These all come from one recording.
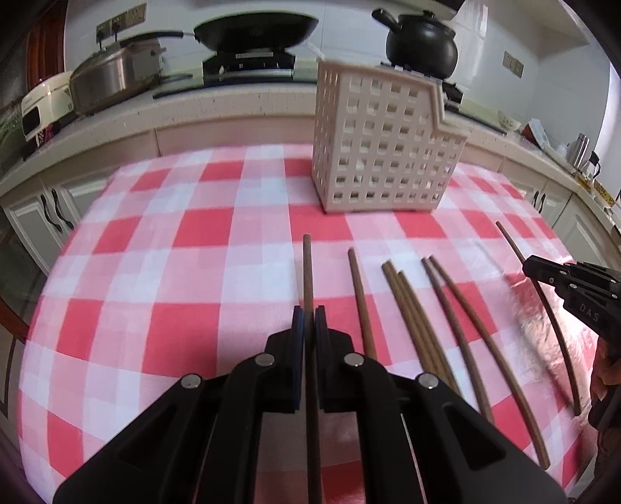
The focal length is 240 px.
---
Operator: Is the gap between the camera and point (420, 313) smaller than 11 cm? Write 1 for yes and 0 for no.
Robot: 0
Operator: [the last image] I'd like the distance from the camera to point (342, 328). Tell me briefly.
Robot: The camera sees point (342, 328) at a depth of 15.7 cm.
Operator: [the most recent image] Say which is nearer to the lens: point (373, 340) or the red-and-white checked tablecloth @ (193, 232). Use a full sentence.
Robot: Of point (373, 340) and the red-and-white checked tablecloth @ (193, 232), the lower depth value goes to point (373, 340).
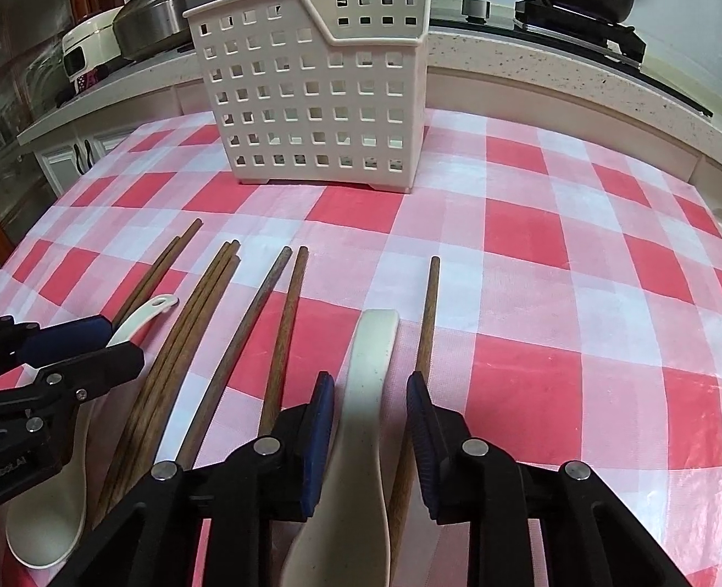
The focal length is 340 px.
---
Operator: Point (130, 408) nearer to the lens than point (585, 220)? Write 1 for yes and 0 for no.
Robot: 1
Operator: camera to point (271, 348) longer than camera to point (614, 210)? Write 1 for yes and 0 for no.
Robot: 0
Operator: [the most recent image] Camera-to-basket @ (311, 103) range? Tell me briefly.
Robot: The scene depth at the basket @ (311, 103) is 18.6 cm.
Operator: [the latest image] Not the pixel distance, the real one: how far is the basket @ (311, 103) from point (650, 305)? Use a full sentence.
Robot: Measured point to point, the basket @ (311, 103) and point (650, 305) are 24.6 cm apart.
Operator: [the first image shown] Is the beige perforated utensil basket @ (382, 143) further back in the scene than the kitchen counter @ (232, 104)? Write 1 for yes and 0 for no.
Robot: 0
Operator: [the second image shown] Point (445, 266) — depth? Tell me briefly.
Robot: Point (445, 266) lies at roughly 18.1 cm from the camera.
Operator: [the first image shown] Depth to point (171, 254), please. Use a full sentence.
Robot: From the look of it, point (171, 254) is 18.9 cm from the camera.
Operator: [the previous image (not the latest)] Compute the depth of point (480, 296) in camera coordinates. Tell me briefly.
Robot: Point (480, 296) has a depth from the camera of 18.0 cm.
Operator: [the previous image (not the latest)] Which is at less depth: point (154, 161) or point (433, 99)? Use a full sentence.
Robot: Of point (154, 161) and point (433, 99), nearest the camera position is point (433, 99).
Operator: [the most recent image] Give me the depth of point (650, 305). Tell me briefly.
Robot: The range from the camera to point (650, 305) is 15.3 cm.
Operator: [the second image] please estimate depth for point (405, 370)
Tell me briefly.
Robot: The depth of point (405, 370) is 14.4 cm.
